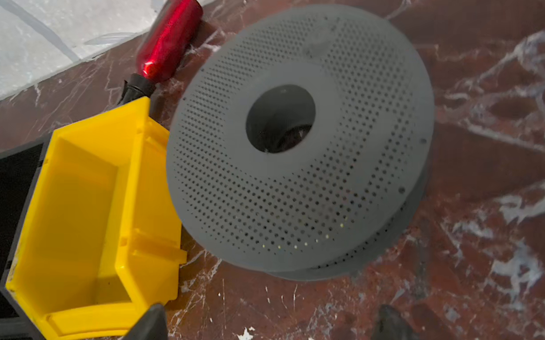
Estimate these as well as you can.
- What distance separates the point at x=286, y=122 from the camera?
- 278 mm
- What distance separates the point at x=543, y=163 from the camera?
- 206 mm
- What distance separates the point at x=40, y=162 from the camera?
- 295 mm
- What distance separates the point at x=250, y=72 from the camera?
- 252 mm
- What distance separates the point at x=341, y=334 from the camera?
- 218 mm
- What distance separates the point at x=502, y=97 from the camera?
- 229 mm
